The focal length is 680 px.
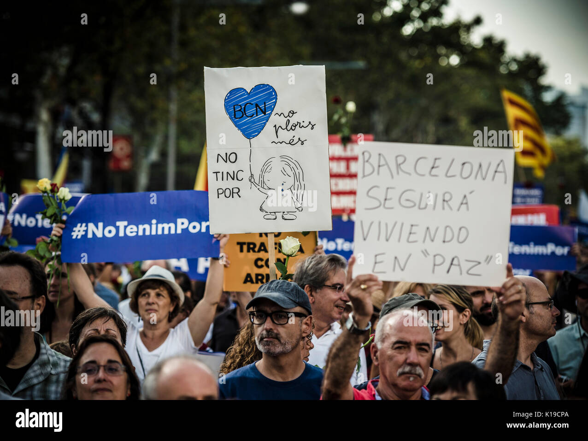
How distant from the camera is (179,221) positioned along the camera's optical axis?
515 cm

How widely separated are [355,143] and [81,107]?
10027mm

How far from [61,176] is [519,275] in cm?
1144

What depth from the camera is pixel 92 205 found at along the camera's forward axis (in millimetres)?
5055

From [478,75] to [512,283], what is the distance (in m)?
31.6

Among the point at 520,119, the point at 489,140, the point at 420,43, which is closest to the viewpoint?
the point at 489,140

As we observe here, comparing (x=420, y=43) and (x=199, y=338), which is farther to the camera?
(x=420, y=43)

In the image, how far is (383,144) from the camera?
344 cm

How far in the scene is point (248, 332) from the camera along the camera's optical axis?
406cm

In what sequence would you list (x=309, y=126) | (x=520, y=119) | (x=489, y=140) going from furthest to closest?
(x=520, y=119) → (x=489, y=140) → (x=309, y=126)

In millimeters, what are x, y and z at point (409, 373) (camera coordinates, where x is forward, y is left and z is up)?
(3240, -552, -729)

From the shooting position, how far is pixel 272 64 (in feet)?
74.4

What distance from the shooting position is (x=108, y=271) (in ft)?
26.6

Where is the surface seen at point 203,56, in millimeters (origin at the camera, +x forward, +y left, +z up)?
(20493, 2727, 4966)

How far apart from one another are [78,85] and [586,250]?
12.2 m

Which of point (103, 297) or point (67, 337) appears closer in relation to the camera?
point (67, 337)

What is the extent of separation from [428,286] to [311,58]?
2400cm

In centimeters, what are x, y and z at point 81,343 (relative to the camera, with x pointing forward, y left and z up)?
(346, 109, -63)

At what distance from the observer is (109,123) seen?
55.3 feet

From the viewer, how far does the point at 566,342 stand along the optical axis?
5.54 m

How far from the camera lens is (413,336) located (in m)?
3.28

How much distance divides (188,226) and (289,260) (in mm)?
874

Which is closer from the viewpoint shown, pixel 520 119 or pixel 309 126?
pixel 309 126
